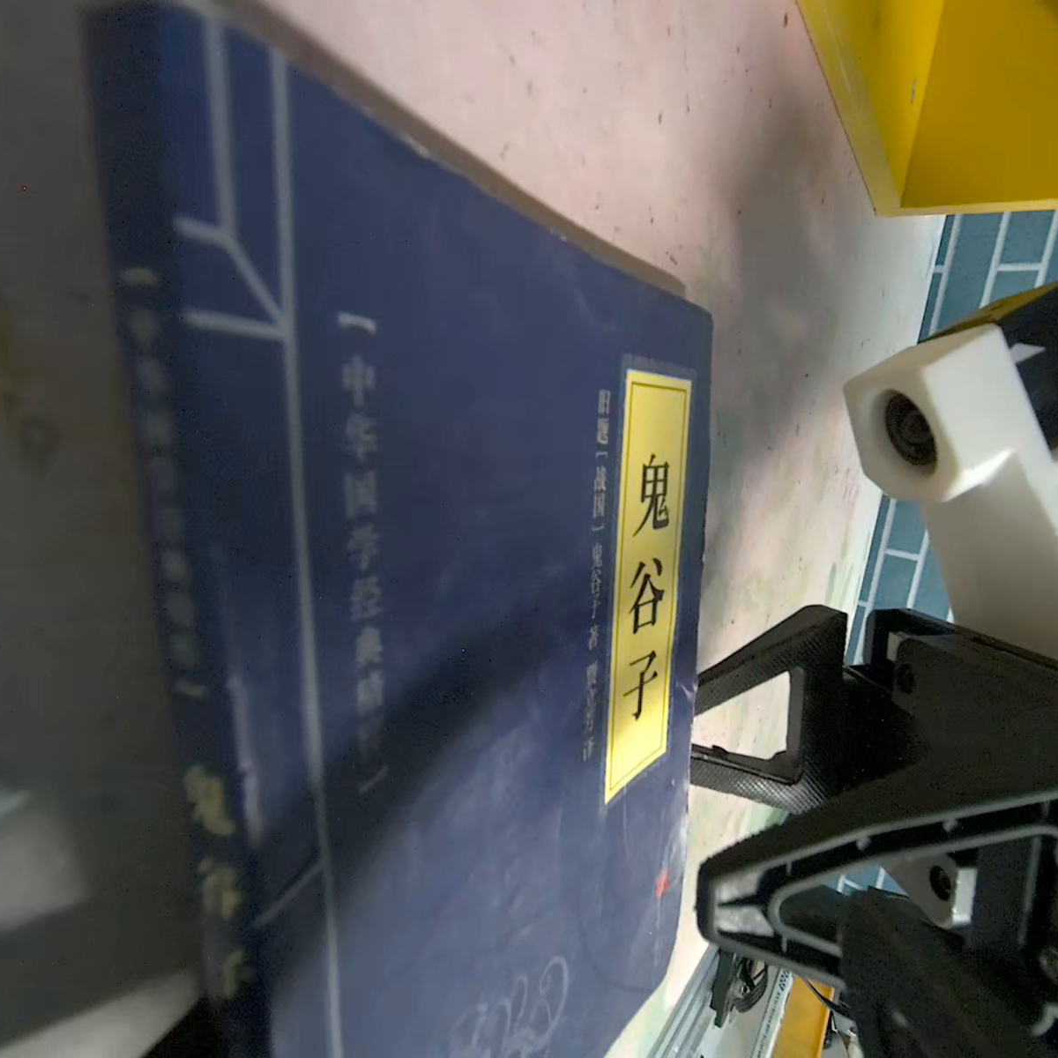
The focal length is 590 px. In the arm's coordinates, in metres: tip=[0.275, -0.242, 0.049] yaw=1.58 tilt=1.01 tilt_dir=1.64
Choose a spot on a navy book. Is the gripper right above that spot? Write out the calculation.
Navy book: pixel (424, 398)
Where the gripper would land: (519, 862)
Offset right in the picture: about -0.004 m
Offset up in the picture: about 0.073 m
Picture right, in the arm's axes = (cos(yaw), sin(yaw)) = (cos(1.58), sin(1.58)) = (-0.009, 1.000)
Picture up, in the arm's axes = (-sin(yaw), cos(yaw)) = (-1.000, -0.009)
Move = offset right * picture right + offset up * picture up = -0.004 * (-0.009, 1.000) + 0.073 * (-1.000, -0.009) = (-0.073, -0.005) m
New position = tip + move = (0.275, -0.242) + (-0.073, -0.005) = (0.202, -0.247) m
Distance to move = sqrt((-0.073)^2 + (-0.005)^2) = 0.073 m
Lined up (within 0.02 m)? 0.073 >= 0.02, so no
